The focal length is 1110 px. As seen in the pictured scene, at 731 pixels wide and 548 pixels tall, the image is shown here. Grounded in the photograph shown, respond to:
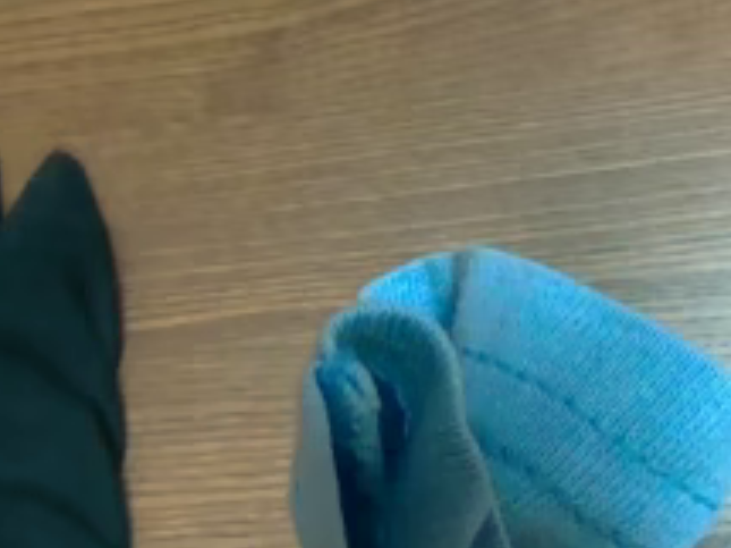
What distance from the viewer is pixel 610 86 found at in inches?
16.75

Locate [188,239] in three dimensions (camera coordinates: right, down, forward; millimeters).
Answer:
(-71, -14, 450)

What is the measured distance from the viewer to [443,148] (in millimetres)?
435

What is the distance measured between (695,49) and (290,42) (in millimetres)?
165

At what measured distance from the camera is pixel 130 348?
1.460ft

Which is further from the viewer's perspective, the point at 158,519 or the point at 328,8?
the point at 328,8

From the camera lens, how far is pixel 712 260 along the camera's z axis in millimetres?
403

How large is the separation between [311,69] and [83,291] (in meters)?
0.127

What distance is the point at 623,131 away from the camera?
0.420 m

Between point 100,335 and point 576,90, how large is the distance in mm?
209

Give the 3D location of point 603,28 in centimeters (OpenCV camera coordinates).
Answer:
(9.5, -9.8, 43.1)

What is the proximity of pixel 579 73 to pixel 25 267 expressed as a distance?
232mm

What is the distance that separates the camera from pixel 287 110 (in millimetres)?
453

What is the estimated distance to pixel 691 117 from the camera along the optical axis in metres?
0.416

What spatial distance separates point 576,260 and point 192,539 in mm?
177

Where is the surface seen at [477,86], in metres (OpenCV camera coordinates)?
(0.045, -0.075, 0.437)

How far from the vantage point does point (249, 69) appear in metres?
0.460

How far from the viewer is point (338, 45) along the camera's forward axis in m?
0.454

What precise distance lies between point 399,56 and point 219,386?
15.0 cm
